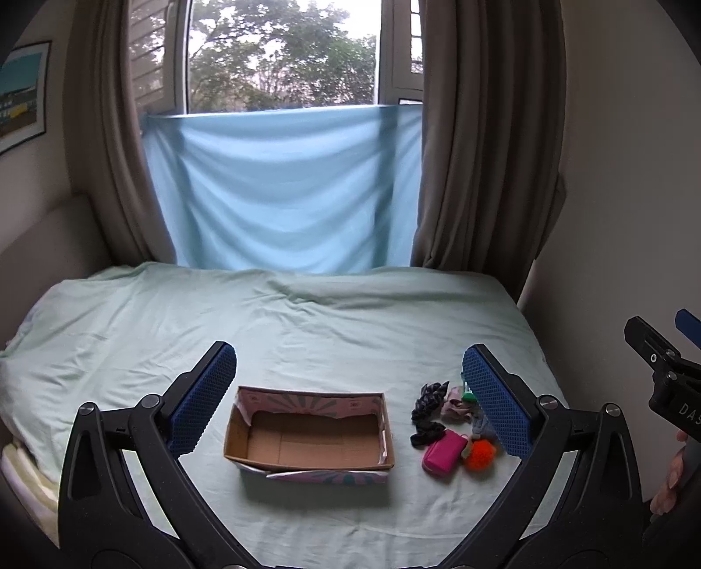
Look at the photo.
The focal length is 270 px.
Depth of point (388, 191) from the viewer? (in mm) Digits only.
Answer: 1024
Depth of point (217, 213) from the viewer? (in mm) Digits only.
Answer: 1048
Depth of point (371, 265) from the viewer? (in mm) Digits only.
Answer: 1214
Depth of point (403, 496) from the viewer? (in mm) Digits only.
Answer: 374
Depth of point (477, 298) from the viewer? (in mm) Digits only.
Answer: 833
